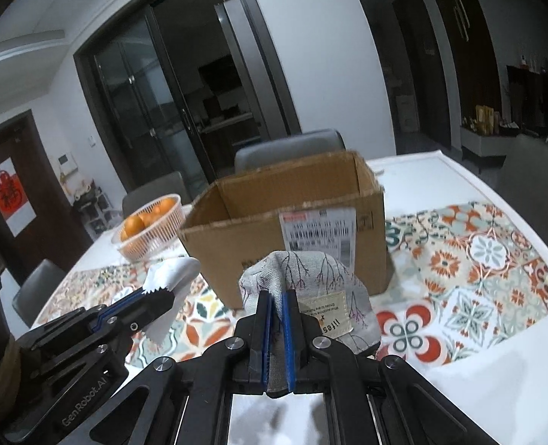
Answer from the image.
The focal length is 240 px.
The distance separating point 198,299 and the grey printed cloth @ 310,277 is roughly 31.1 centimeters.
Of point 193,134 and the grey printed cloth @ 310,277, the one farther from the camera is point 193,134.
Point 193,134 and point 259,272 sit about 165.4 centimeters from each other.
The vector from point 328,159 to point 227,232 has a length of 18.3 centimeters.
Point 259,272 appears at a camera distance of 12.1 centimeters.
